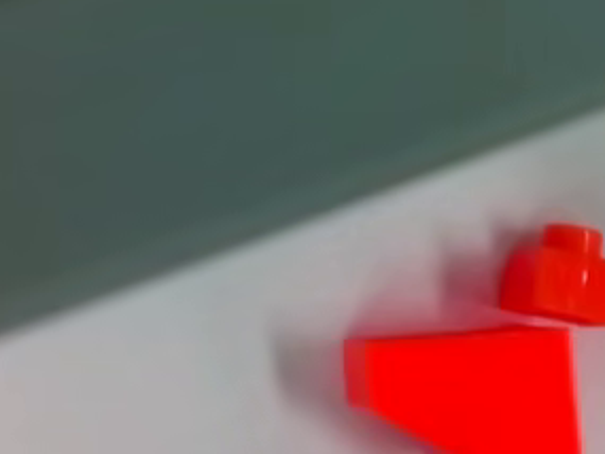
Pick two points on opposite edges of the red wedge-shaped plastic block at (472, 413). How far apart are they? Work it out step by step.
Physical size ≈ 2.9 cm
Opposite edges: (384, 420), (577, 405)
Size in the image = √((577 − 384)² + (420 − 405)²) = 194 px
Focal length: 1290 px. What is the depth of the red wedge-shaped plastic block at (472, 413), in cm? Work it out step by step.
Depth = focal length × physical size ÷ size in the image = 1290 × 2.9 ÷ 194 = 19.3 cm
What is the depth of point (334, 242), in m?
0.200
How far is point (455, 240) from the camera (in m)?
0.204
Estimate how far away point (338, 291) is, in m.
0.199
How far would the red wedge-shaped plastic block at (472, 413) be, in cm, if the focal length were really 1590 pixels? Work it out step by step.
Depth = focal length × physical size ÷ size in the image = 1590 × 2.9 ÷ 194 = 23.8 cm
